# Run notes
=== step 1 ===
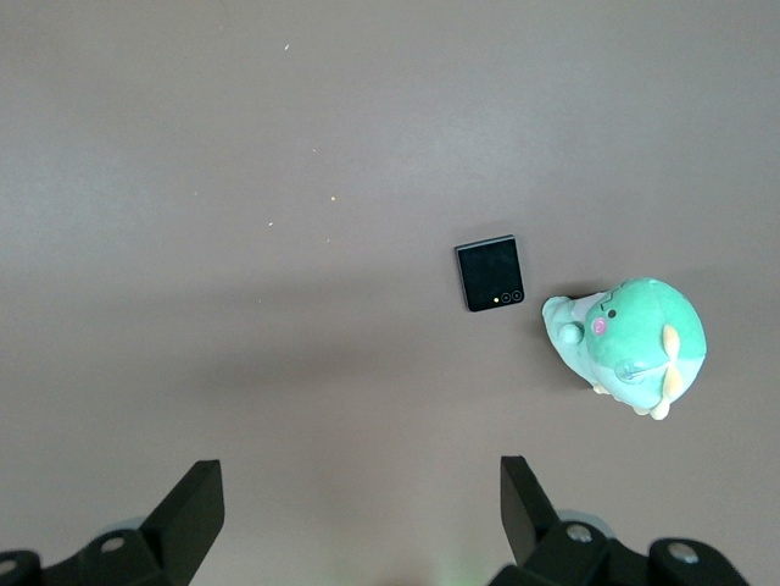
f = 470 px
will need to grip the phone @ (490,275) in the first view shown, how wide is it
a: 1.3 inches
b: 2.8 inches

b

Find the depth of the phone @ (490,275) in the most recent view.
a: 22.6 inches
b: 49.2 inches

a

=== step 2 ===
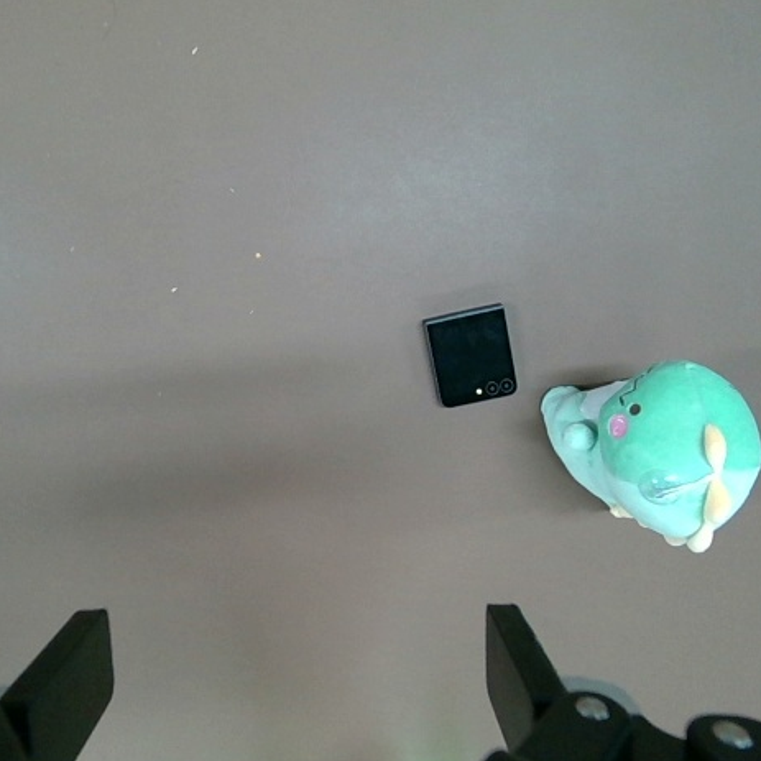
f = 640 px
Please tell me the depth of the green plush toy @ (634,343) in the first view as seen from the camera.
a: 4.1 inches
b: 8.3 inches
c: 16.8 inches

c

